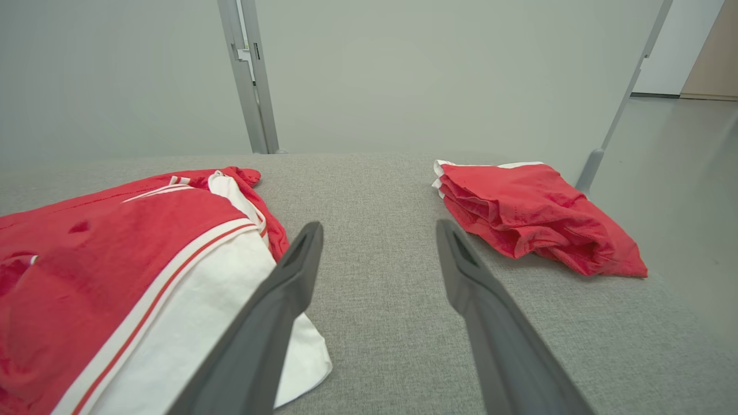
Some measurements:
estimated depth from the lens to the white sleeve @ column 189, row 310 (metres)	0.181
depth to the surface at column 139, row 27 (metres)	0.601
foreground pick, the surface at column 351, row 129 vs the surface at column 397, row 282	surface at column 397, row 282
